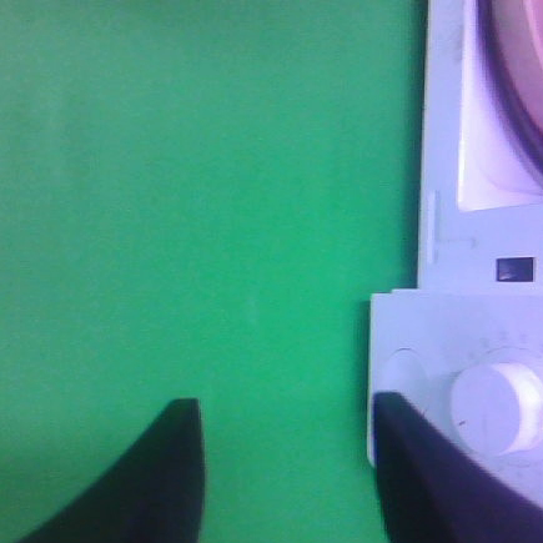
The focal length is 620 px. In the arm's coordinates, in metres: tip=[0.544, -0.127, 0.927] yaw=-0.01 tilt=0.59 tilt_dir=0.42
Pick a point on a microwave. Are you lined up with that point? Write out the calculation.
Microwave: pixel (531, 352)
Spot straight below the gripper: (56, 303)
Error right in the image ≈ 0.158 m
Error up in the image ≈ -0.015 m
Image right, in the arm's axes = (cos(yaw), sin(yaw)) = (cos(-0.01), sin(-0.01)) = (1.000, -0.010)
Image up, in the arm's axes = (-sin(yaw), cos(yaw)) = (0.010, 1.000)
Move = error right × image right + error up × image up = 0.158 × (1.000, -0.010) + (-0.015) × (0.010, 1.000) = (0.158, -0.017) m
Goal = tip + move = (0.544, -0.127) + (0.158, -0.017) = (0.702, -0.144) m
Distance to move = √(0.158² + (-0.017)²) = 0.159 m
Lined up (within 0.02 m)? 0.159 ≥ 0.02, so no
